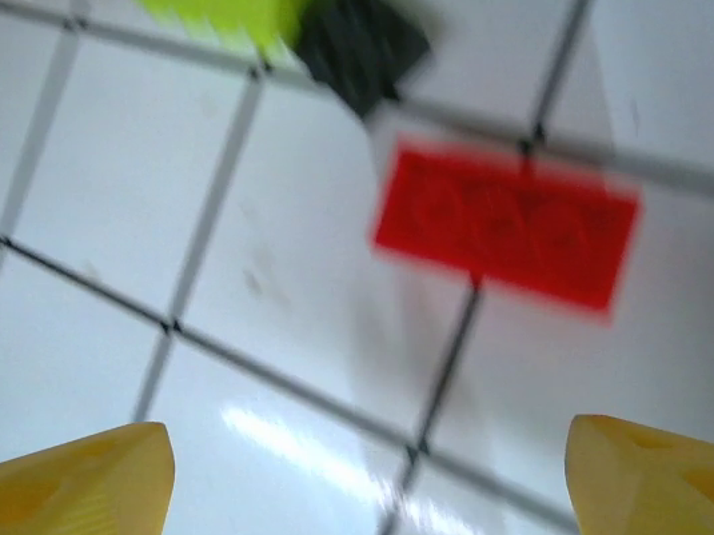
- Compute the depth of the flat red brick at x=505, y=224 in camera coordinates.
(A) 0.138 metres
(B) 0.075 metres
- A
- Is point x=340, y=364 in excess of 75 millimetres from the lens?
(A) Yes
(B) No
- A
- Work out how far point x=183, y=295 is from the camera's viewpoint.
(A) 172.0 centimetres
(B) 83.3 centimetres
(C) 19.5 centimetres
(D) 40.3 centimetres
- C
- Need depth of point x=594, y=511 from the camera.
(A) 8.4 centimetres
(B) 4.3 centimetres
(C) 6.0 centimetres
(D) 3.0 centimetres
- A
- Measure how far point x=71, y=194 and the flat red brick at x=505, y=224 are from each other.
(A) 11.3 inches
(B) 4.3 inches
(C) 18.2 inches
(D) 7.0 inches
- D
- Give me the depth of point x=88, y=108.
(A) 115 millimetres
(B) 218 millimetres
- B
